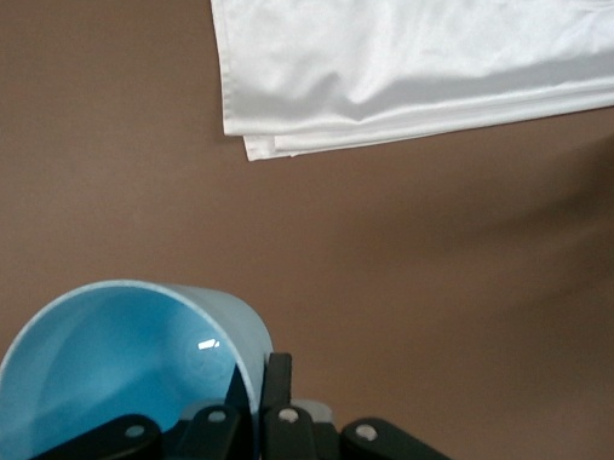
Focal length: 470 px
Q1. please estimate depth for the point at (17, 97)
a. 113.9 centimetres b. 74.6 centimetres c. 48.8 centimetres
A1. c. 48.8 centimetres

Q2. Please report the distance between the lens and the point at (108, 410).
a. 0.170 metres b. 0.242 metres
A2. a. 0.170 metres

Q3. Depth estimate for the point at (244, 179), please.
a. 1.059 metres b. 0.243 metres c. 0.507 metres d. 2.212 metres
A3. c. 0.507 metres

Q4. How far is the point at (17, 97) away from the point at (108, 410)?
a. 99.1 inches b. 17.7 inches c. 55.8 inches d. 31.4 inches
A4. b. 17.7 inches

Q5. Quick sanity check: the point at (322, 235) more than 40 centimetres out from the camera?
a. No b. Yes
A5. b. Yes

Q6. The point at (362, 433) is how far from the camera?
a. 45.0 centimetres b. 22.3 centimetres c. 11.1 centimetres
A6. c. 11.1 centimetres

